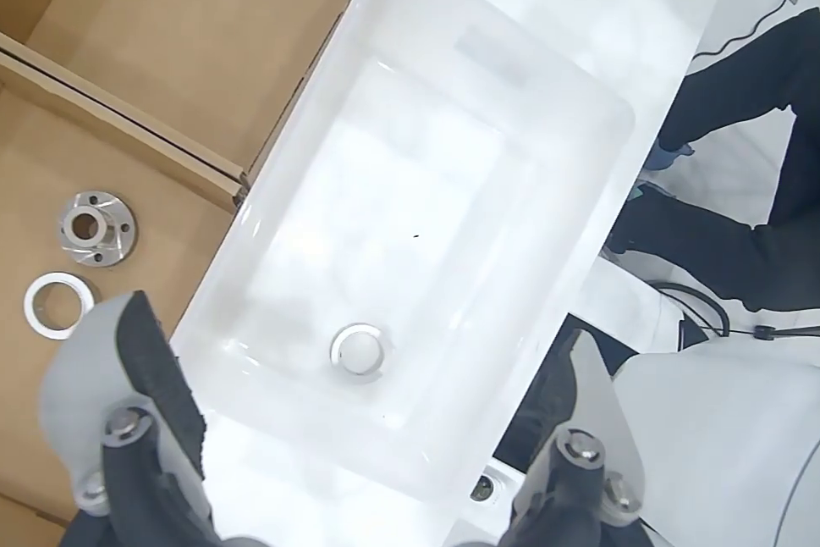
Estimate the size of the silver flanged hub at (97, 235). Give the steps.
Physical size ~ 5.6 cm
Edge pixels: (97, 190), (97, 266)
Apparent size = 266 - 190 = 76 px
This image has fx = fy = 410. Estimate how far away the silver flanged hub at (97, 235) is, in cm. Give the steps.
Depth = focal length * physical size / apparent size = 410 * 5.6 / 76 = 30.2 cm
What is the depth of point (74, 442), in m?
0.08
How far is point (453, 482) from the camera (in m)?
0.26
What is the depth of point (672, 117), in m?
0.94
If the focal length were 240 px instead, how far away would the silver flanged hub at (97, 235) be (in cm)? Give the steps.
Depth = focal length * physical size / apparent size = 240 * 5.6 / 76 = 17.7 cm
